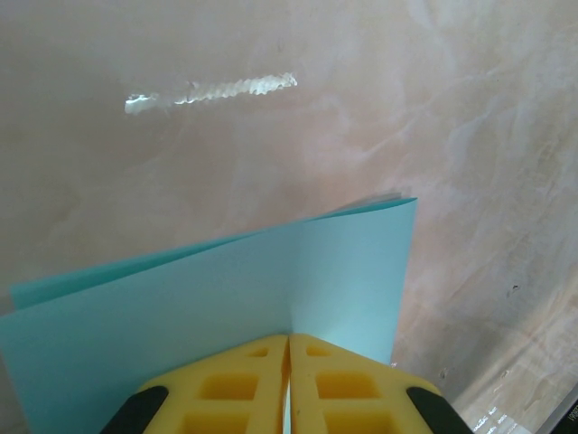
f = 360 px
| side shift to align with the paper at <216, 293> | 1.5 cm to the left. |
